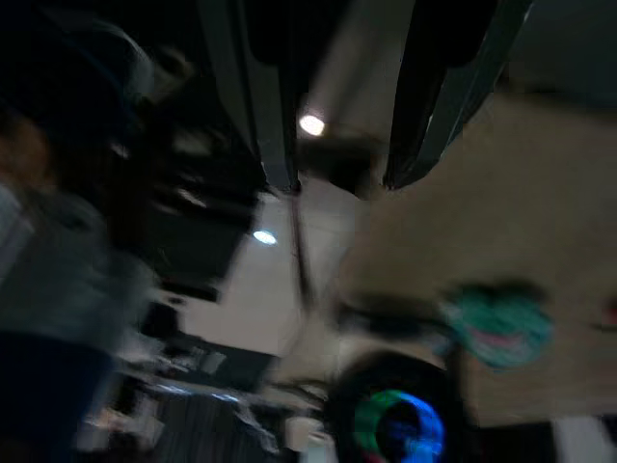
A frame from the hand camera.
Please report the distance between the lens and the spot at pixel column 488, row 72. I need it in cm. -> 6.5 centimeters.
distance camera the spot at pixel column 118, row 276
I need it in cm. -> 85.0 centimeters.
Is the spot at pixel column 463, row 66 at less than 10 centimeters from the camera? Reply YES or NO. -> YES.
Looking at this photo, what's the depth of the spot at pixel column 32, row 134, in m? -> 0.945 meters.
